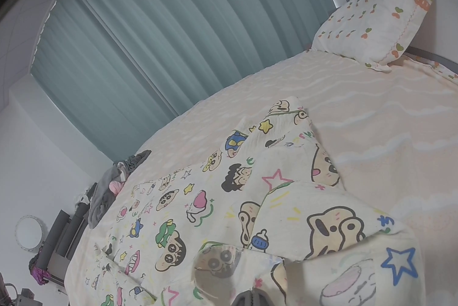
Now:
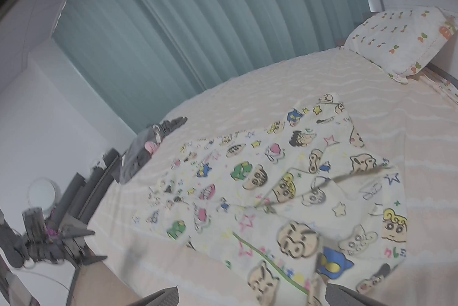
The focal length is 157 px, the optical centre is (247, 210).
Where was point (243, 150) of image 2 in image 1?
[174, 199]
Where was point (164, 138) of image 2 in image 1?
[129, 176]
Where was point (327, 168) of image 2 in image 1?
[264, 243]
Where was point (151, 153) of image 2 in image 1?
[115, 194]
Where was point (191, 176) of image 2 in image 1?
[127, 234]
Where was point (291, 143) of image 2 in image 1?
[224, 186]
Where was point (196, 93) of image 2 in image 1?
[168, 121]
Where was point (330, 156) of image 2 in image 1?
[270, 217]
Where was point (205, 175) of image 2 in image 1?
[136, 235]
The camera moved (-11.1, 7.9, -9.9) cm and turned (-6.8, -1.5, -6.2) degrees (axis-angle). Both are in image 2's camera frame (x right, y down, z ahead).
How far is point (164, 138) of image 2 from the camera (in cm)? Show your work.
Same point in image 1: (129, 176)
Lens distortion: too large to triangulate
Depth by eye ≈ 80.6 cm
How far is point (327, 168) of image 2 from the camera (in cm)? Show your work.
Same point in image 1: (264, 243)
Lens distortion: too large to triangulate
Depth by eye ≈ 22.7 cm
